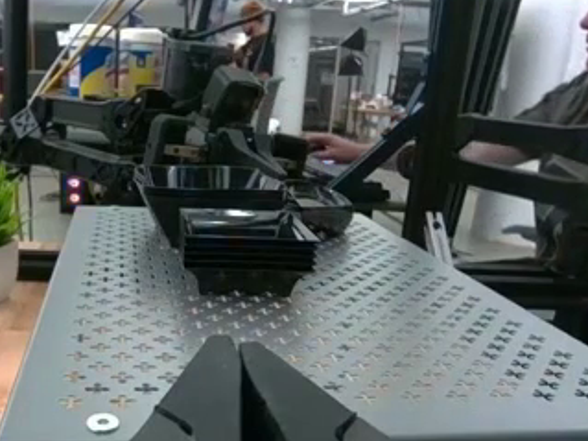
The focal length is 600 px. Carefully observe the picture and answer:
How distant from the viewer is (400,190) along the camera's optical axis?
32.91 inches

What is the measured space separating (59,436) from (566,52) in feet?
12.99

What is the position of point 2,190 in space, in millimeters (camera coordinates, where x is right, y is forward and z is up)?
(-302, 582, 32)

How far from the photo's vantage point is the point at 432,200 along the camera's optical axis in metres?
0.76

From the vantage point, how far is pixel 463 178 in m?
0.74

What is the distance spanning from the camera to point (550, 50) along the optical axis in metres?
3.74

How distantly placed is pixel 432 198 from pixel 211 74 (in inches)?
13.40

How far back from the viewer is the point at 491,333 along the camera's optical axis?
271mm

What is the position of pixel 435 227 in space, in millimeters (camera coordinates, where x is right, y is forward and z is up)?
(163, 750, -10)

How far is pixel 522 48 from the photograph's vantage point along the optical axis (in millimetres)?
3908

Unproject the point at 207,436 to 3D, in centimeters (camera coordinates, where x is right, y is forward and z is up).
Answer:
(-1.0, 6.7, -2.5)

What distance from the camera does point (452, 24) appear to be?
0.72 m

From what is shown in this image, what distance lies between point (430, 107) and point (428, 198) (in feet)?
0.35

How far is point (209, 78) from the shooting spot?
54.4 centimetres

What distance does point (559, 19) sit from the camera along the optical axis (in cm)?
368.2
